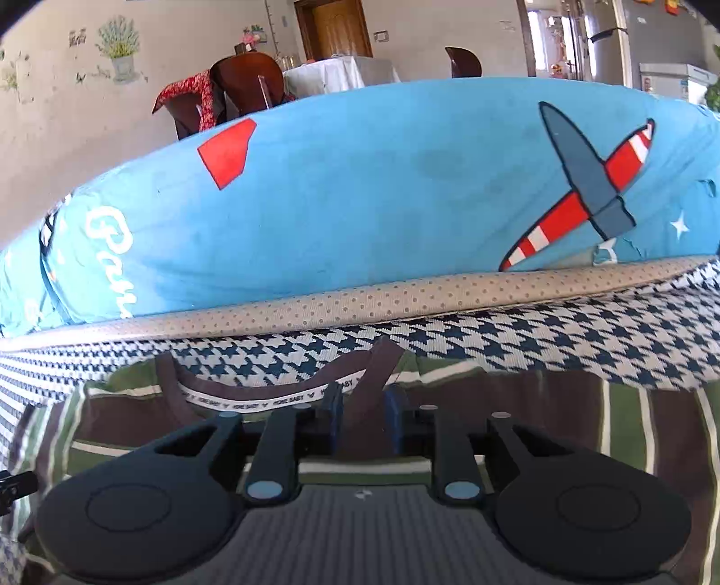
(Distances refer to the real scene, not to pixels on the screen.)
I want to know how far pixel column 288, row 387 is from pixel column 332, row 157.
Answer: Best guess: 0.171 meters.
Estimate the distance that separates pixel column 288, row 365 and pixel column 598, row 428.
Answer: Around 0.201 meters.
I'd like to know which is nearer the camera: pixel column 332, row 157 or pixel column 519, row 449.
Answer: Should be pixel column 519, row 449.
